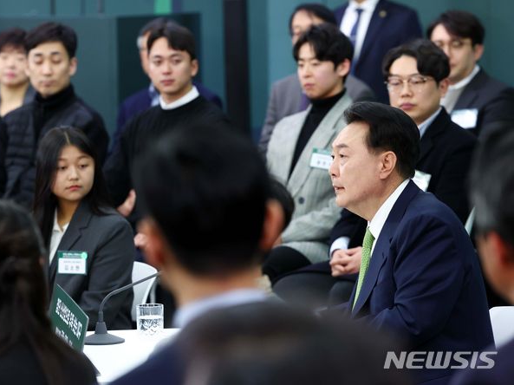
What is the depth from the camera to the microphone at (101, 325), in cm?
644.5
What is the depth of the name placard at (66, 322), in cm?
570.7
